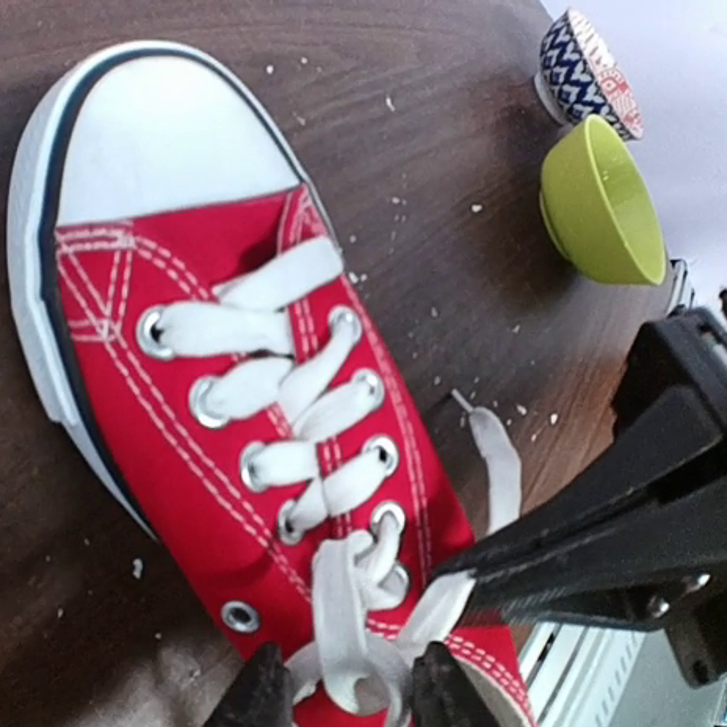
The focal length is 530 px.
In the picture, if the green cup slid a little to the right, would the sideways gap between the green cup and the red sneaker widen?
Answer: yes
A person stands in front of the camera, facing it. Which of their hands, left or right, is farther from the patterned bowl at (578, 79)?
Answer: right
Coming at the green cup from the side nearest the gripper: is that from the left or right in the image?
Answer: left
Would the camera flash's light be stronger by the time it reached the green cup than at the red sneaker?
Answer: no
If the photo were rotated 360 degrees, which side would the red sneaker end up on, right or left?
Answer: left
